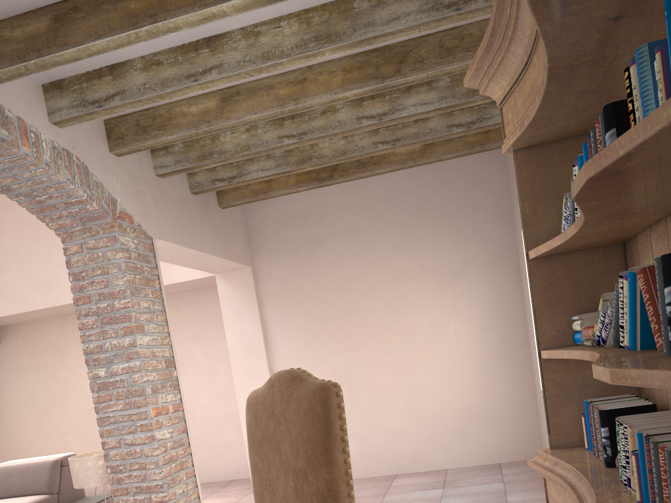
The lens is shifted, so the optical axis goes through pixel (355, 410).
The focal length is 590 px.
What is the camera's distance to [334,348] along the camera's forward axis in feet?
19.2

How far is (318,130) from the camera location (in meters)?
3.94

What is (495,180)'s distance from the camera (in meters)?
5.37

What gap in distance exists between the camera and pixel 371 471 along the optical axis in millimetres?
5935

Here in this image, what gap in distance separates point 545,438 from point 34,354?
606 cm

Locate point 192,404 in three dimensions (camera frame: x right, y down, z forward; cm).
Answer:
(-191, -7, 696)

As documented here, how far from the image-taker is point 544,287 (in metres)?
1.69

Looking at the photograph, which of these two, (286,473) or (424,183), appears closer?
(286,473)

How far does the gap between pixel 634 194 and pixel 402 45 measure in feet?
9.31

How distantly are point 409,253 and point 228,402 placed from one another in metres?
2.73

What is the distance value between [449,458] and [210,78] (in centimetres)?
388

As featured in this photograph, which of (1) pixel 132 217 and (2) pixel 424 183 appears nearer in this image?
(1) pixel 132 217

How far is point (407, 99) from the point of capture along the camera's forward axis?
3804 mm

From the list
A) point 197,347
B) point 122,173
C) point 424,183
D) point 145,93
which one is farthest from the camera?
point 197,347

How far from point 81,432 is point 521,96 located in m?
7.01

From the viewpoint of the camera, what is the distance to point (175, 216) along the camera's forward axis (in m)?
4.42

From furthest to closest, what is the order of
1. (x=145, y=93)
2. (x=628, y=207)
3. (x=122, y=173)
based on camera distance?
(x=122, y=173) > (x=145, y=93) > (x=628, y=207)

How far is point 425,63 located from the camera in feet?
10.7

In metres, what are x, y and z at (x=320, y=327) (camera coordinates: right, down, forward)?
(-0.35, -0.81, 5.86)

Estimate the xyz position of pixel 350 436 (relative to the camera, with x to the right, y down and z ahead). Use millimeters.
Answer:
(-47, 264, 5932)

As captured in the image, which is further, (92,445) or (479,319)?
(92,445)

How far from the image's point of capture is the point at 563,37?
105 centimetres

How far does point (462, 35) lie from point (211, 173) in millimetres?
2258
